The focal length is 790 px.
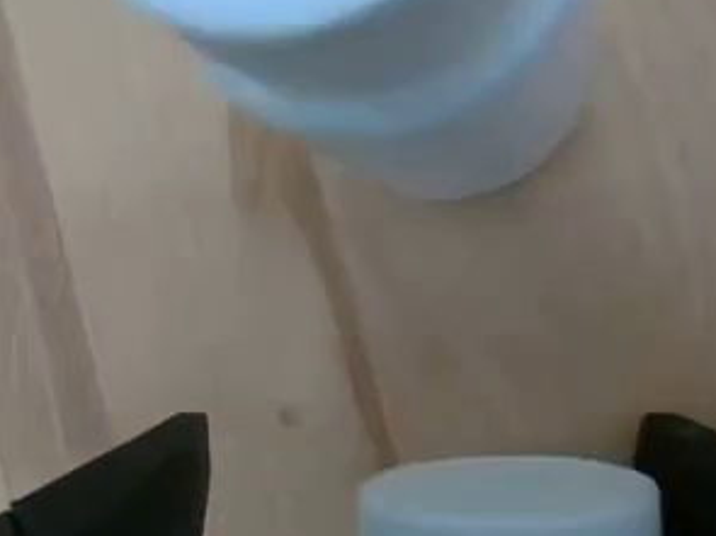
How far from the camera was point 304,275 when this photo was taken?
11.2 cm

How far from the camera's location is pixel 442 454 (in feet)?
0.350

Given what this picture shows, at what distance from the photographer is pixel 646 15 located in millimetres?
100

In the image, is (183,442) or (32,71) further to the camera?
(32,71)

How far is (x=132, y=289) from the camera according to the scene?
0.119 meters

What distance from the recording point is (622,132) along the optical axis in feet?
0.330

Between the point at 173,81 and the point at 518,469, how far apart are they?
0.242 ft

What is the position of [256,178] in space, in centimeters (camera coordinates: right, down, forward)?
(-1.5, -1.3, 11.4)

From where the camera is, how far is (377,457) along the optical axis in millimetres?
109

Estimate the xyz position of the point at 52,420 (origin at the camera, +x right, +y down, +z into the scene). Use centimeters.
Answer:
(-4.9, 2.5, 12.3)

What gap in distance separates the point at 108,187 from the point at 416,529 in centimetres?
7.3

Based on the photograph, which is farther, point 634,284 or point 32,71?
point 32,71

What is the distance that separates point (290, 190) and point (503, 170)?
0.104 ft

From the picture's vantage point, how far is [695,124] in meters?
0.098

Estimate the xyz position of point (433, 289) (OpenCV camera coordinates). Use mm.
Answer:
(10, 3, 107)

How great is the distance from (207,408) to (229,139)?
4.0cm

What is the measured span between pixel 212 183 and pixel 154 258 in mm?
15

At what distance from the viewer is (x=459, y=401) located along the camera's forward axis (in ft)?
0.347

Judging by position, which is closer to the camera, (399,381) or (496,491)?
(496,491)

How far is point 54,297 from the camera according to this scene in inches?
4.84

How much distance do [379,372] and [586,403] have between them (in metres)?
0.028
